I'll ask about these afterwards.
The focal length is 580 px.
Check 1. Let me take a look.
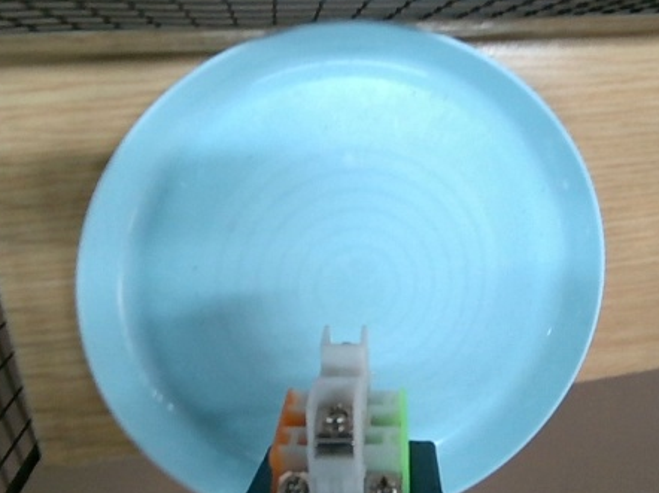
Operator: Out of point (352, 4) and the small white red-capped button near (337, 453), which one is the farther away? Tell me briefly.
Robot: Farther: point (352, 4)
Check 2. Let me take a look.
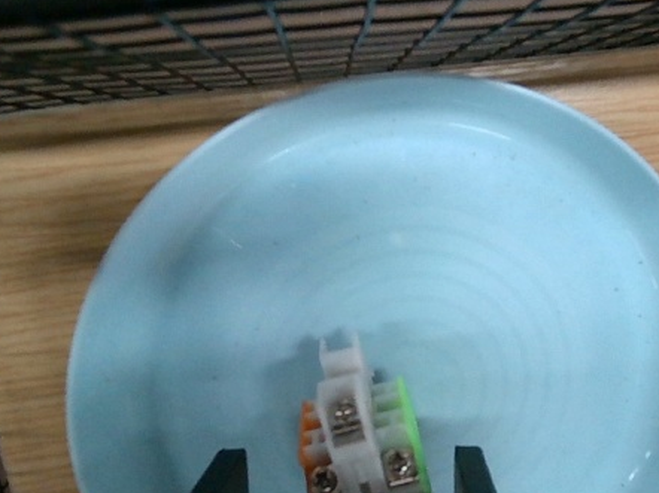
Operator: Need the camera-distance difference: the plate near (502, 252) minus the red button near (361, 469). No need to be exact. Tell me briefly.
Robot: About 2 centimetres.
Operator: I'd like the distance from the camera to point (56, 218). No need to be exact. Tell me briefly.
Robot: Around 16 centimetres.
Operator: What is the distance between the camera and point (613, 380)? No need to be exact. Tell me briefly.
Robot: Roughly 18 centimetres from the viewpoint.
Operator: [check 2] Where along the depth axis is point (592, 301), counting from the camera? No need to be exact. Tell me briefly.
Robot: Point (592, 301) sits about 17 centimetres away.
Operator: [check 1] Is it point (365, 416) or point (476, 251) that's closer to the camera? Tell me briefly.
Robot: Point (365, 416), it seems.
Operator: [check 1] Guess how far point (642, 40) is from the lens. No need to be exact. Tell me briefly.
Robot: The depth is 21 centimetres.
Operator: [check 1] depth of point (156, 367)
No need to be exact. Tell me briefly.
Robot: It's 21 centimetres away.
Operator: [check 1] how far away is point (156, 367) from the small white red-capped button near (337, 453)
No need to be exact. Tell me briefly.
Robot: That's roughly 12 centimetres.
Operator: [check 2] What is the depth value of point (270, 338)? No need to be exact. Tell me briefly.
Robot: The depth is 17 centimetres.
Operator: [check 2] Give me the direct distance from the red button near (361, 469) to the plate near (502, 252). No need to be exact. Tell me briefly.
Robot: Straight line: 7 centimetres.
